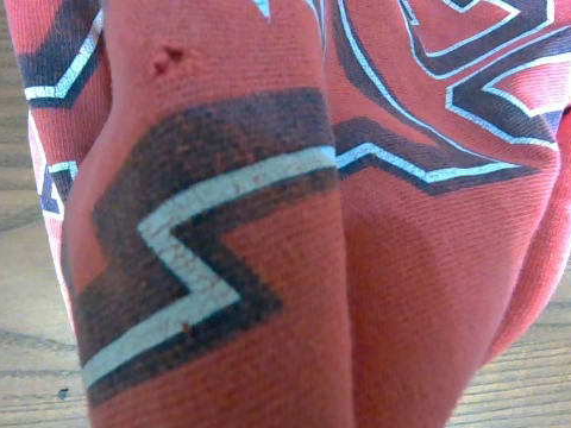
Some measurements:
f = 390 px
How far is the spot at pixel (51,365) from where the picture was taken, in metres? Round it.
roughly 0.18 m

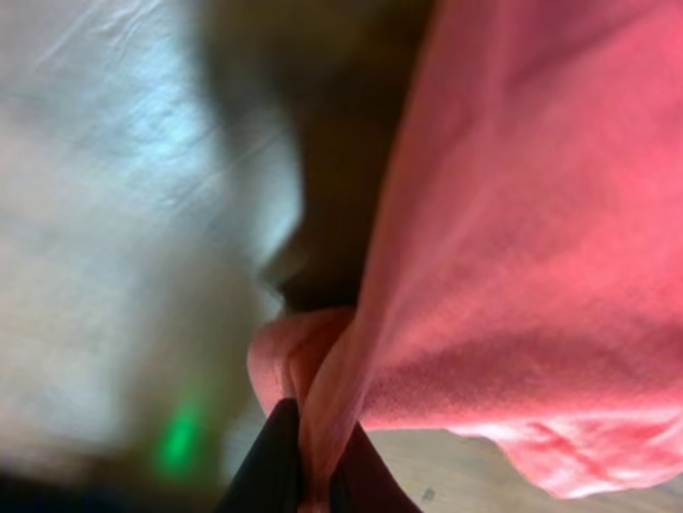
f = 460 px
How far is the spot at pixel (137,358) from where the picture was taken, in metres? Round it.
roughly 0.13 m

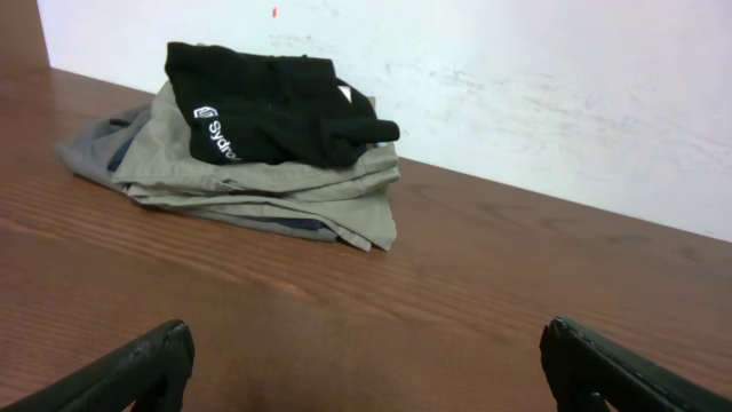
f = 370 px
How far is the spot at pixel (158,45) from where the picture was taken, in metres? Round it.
roughly 0.57 m

